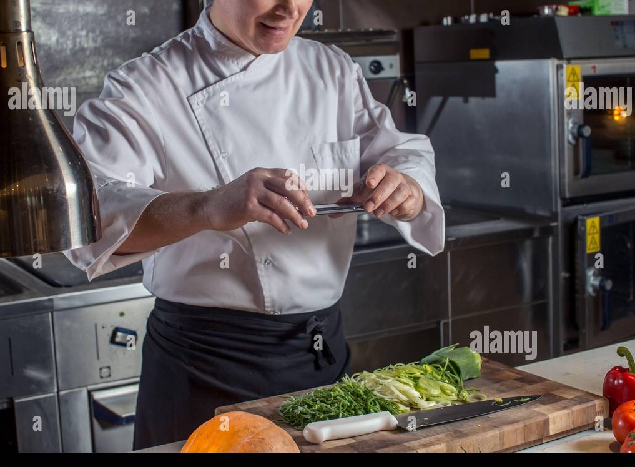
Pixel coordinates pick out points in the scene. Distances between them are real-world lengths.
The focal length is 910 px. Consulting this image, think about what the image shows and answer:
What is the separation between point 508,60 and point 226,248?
6.11 feet

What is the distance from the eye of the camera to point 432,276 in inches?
118

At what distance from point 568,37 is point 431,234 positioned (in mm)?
1613

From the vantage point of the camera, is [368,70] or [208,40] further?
[368,70]

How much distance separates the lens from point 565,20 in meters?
3.12

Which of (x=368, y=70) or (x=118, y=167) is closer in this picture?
(x=118, y=167)

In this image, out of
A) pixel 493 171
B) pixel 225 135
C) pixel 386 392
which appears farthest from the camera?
pixel 493 171

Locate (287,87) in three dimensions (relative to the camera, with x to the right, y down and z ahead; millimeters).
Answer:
(-63, -304, 1891)

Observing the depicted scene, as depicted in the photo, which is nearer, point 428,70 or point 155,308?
point 155,308

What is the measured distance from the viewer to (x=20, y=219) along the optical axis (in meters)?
0.74

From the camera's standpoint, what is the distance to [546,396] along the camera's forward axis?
1482 mm

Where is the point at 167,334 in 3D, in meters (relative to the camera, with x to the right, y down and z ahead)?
(-0.30, 0.20, 1.82)

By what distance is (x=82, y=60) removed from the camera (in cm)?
306

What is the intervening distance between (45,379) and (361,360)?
1.01 m

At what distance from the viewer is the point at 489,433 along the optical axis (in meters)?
1.33

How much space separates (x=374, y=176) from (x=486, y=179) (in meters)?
1.98

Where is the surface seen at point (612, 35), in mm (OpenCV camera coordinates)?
(1057, -711, 3244)

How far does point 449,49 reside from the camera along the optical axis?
3.49 metres

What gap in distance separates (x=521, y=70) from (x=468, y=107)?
1.01 feet

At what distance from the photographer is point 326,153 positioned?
6.17ft

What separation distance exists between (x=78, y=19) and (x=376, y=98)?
45.0 inches

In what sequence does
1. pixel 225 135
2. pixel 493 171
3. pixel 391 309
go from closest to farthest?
1. pixel 225 135
2. pixel 391 309
3. pixel 493 171
